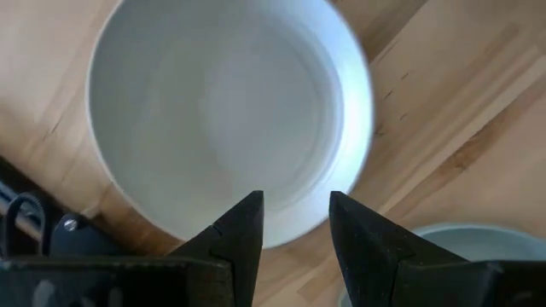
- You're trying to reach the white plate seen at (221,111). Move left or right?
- left
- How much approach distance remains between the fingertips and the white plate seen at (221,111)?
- 11.1 centimetres
